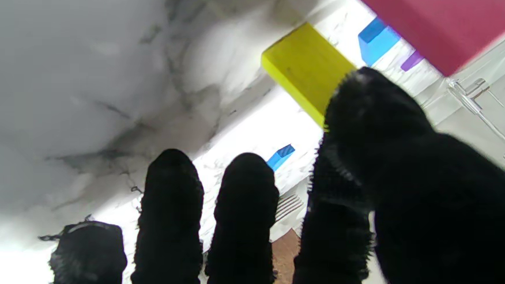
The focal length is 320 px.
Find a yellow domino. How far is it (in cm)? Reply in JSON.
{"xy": [306, 69], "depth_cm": 9.8}
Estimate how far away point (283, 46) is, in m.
0.099
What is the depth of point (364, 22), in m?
0.138
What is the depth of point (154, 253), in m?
0.087
